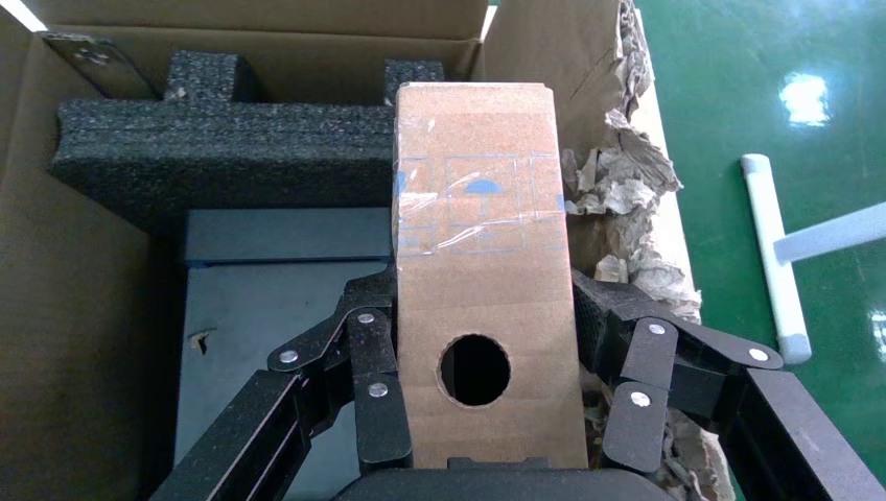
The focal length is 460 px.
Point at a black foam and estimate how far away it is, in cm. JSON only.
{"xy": [197, 150], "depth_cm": 26.1}
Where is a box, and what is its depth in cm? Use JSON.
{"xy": [90, 277], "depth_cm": 28.0}
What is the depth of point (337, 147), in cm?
27.8
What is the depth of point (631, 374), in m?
0.093
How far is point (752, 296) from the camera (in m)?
1.150
